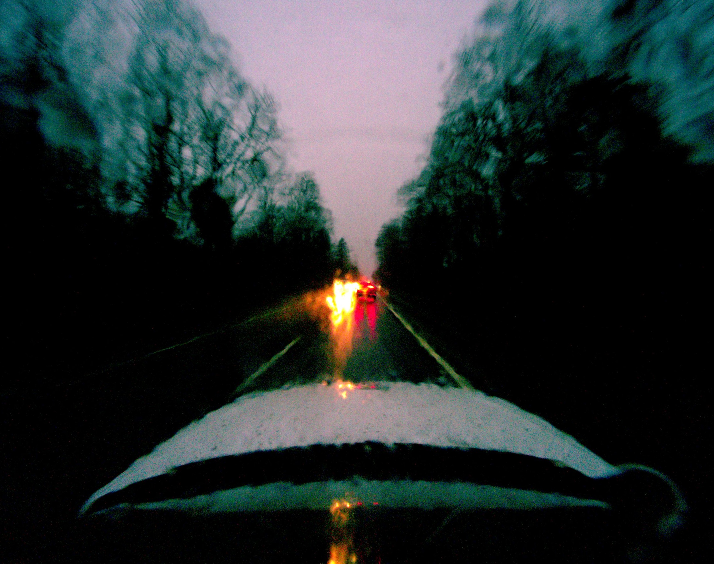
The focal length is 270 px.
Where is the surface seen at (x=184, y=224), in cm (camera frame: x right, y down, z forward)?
(-1062, -334, 1603)

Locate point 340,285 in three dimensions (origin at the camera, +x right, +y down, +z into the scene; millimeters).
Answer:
(-3488, 758, 43710)

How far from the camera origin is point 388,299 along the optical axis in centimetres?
2120

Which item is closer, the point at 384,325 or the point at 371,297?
the point at 384,325

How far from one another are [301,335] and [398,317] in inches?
213

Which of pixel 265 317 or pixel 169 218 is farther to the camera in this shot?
pixel 169 218

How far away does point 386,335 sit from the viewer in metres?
7.64

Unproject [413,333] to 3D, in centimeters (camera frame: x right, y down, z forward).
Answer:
(154, 154, 791)

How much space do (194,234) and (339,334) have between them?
17.9 metres

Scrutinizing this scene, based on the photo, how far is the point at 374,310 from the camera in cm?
2105

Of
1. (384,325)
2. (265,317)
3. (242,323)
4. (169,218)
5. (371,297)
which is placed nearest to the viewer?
(384,325)

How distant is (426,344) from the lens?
651cm

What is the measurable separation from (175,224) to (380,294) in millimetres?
14317

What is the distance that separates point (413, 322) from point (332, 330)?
10.8 ft

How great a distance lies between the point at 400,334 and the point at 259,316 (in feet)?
27.1

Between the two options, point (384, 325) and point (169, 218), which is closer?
point (384, 325)

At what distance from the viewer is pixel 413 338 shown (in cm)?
743

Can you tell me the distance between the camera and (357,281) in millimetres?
21139

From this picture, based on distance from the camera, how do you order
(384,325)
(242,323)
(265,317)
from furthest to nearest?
(265,317), (242,323), (384,325)

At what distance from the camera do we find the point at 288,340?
6.98 m

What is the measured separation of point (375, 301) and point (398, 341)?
14060mm

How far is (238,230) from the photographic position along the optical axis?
26.6 m

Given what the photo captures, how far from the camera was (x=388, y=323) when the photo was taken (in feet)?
31.6
